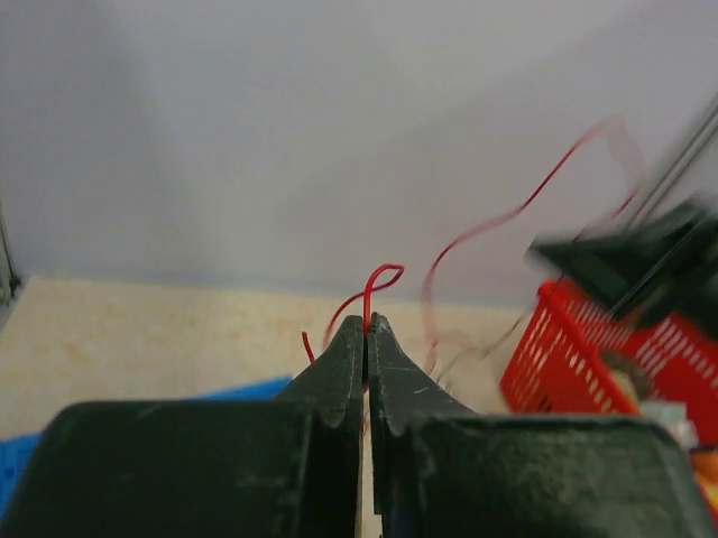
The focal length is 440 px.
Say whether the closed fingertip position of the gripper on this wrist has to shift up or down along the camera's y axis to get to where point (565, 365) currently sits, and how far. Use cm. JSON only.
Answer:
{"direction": "down", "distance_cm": 12.7}

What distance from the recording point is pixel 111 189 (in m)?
0.679

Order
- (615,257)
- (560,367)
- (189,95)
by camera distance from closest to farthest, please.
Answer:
(615,257) → (189,95) → (560,367)

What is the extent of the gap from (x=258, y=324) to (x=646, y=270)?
62.9cm

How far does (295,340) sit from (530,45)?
2.044ft

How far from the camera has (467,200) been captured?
33.43 inches

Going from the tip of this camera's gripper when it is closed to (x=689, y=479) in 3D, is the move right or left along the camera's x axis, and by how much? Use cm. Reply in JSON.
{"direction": "right", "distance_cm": 2.2}

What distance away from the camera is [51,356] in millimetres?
625

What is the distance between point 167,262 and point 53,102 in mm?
302

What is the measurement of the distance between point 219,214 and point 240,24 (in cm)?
30.2

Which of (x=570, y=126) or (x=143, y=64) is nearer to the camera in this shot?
(x=143, y=64)

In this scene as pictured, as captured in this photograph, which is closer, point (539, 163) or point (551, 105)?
point (551, 105)

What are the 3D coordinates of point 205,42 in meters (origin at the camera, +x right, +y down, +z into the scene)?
(-0.213, -0.305, 0.581)

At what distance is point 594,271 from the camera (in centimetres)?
33.5

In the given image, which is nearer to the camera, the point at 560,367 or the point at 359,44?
the point at 359,44

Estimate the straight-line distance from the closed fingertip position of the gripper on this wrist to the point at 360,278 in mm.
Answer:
769

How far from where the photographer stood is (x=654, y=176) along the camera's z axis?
36.34 inches

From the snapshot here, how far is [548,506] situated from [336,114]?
707mm

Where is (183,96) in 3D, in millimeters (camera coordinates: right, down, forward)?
(-258, -246, 618)

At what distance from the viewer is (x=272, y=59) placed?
61.3 cm

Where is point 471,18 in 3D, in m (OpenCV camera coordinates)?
(0.157, -0.369, 0.637)

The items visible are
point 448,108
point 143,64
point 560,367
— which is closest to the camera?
point 143,64

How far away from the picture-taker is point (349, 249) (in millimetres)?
863

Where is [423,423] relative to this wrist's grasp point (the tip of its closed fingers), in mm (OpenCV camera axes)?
(4, -7, -116)

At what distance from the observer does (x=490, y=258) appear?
0.969 metres

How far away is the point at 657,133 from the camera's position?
0.851 meters

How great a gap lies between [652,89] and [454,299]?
1.837 ft
